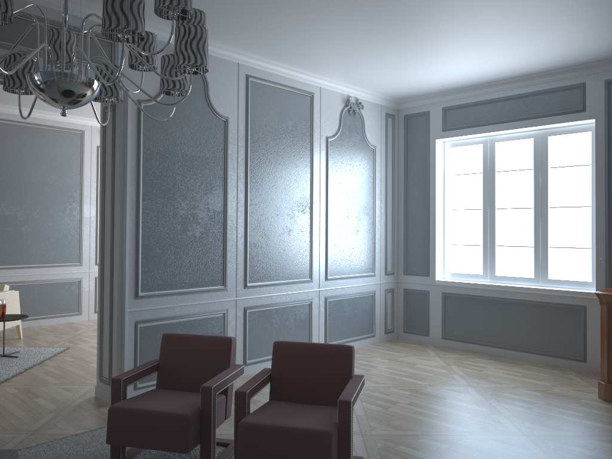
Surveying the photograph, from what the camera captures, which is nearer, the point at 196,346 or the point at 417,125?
the point at 196,346

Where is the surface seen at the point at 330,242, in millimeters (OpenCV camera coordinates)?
(243, 222, 5322)

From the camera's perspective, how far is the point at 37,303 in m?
6.76

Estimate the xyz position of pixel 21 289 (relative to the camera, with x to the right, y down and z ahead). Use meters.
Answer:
(-3.56, 0.87, 6.63)

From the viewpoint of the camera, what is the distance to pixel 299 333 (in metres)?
5.00

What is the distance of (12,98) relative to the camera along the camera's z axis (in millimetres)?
6115

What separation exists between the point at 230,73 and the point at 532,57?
102 inches

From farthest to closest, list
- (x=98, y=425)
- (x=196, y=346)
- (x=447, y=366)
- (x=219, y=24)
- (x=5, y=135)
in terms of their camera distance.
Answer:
(x=5, y=135)
(x=447, y=366)
(x=219, y=24)
(x=98, y=425)
(x=196, y=346)

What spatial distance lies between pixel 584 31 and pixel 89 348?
535 cm

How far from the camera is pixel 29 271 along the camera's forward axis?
670 centimetres

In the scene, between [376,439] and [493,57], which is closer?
[376,439]

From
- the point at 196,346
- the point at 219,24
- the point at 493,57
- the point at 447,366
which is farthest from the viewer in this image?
the point at 447,366

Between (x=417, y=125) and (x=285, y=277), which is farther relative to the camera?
(x=417, y=125)

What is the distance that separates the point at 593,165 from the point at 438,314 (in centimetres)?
214

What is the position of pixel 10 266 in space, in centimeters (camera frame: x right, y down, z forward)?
(-365, 57, 654)

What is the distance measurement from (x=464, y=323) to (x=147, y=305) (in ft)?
10.9

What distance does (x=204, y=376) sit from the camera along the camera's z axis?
301 centimetres

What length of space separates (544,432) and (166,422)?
2296mm

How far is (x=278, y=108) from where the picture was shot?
483 centimetres

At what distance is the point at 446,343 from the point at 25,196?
5.39 metres

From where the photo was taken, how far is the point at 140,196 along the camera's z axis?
383 centimetres

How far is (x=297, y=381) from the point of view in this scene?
112 inches

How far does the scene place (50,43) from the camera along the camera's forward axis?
216 cm
